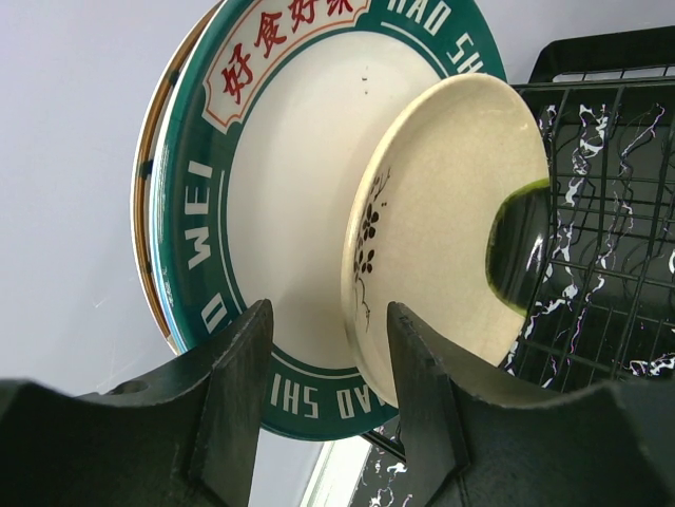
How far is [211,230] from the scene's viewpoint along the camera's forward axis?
5.01 inches

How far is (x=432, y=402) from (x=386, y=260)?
97 mm

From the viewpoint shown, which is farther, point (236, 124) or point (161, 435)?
point (236, 124)

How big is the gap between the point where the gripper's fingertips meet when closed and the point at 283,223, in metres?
0.04

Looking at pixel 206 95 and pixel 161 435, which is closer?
pixel 161 435

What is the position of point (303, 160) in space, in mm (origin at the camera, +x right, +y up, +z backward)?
(-13, 35, -148)

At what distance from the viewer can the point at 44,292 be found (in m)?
0.27

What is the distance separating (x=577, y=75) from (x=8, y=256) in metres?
0.54

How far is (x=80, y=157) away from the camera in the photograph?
10.57 inches

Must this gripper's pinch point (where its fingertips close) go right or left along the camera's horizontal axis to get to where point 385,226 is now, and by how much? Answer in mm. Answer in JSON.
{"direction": "right", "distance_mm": 21}

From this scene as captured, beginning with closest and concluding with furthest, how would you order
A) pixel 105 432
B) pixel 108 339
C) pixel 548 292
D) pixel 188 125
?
pixel 105 432
pixel 188 125
pixel 108 339
pixel 548 292

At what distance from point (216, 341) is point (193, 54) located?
0.260ft

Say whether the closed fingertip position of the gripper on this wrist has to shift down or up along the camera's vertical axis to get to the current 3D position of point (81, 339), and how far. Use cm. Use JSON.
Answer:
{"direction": "down", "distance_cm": 4.0}

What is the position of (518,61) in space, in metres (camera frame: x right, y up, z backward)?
(0.205, 0.223, -0.465)

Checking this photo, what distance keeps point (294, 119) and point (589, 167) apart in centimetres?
40.3

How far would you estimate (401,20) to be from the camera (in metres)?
0.16

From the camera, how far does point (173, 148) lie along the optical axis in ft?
0.37

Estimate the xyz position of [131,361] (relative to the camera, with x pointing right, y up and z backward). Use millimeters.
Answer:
(-165, -83, -324)

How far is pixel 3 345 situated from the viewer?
26.0 centimetres

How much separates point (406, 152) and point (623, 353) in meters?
0.32

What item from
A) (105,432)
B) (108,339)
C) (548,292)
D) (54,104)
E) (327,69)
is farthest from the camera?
(548,292)

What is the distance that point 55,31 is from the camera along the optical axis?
0.802ft

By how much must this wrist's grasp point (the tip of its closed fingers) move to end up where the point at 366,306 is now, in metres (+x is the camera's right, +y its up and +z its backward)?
(0.013, -0.001, -0.017)

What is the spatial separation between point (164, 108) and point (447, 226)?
0.13 meters

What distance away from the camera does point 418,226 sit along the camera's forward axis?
183 mm

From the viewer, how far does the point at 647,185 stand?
39.6 centimetres

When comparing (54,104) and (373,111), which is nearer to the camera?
(373,111)
